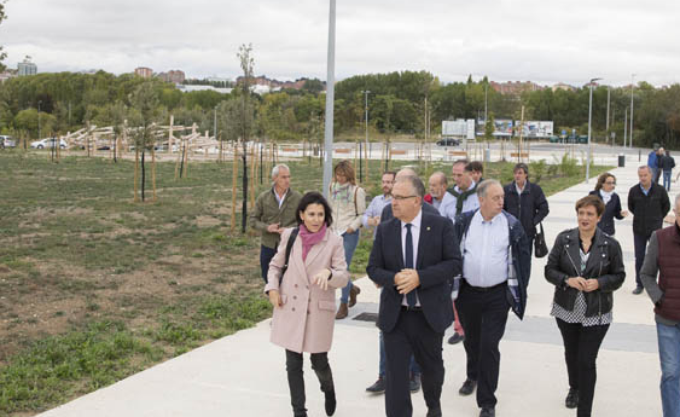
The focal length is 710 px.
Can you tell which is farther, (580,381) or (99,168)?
(99,168)

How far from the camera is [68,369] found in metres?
6.12

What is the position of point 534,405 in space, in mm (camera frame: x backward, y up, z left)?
(-5246, -1460, -1445)

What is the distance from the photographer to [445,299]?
4536 millimetres

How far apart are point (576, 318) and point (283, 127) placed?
62.6 m

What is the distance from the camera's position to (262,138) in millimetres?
28692

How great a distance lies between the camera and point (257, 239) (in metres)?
13.6

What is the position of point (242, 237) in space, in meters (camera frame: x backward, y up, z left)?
(-13.88, -0.55, 1.87)

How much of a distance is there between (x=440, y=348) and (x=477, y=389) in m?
0.58

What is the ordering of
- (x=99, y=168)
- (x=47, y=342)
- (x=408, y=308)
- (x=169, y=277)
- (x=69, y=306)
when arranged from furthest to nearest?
(x=99, y=168) → (x=169, y=277) → (x=69, y=306) → (x=47, y=342) → (x=408, y=308)

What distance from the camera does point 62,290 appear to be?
29.9 feet

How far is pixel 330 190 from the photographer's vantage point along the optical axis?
301 inches

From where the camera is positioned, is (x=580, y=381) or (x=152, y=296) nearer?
(x=580, y=381)

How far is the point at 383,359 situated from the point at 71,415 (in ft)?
7.39

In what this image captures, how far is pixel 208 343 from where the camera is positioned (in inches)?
275

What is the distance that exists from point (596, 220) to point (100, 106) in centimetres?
7078

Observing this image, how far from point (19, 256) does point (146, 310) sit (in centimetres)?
396

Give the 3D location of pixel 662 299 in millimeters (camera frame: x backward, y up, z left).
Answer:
(-4375, -574, -2036)

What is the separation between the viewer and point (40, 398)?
557 cm

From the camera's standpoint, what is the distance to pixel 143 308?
834 centimetres

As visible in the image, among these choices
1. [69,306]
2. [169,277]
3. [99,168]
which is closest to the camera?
[69,306]

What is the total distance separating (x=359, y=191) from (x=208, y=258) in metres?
5.01

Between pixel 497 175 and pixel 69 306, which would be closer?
pixel 69 306
